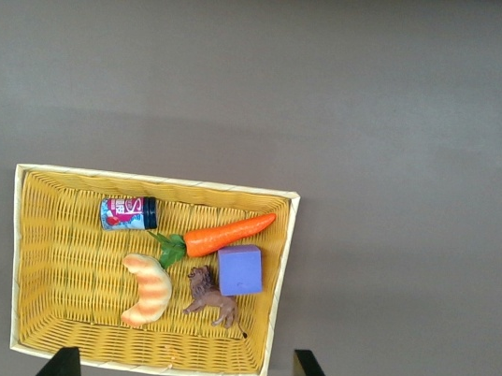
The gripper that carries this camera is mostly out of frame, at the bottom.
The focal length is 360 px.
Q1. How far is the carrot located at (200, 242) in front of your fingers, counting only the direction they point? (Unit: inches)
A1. Only counting the approach direction, the carrot located at (200, 242) is forward of the fingertip plane by 14.7 inches.

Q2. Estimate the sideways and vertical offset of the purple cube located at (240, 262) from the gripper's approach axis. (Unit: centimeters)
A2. In the gripper frame, pointing the fingers straight at the purple cube located at (240, 262) calls for a shift of 5.2 centimeters to the right and 3.4 centimeters down.

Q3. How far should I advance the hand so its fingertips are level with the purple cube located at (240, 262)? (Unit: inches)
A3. The axial distance from the jaws to the purple cube located at (240, 262) is 14.0 inches.

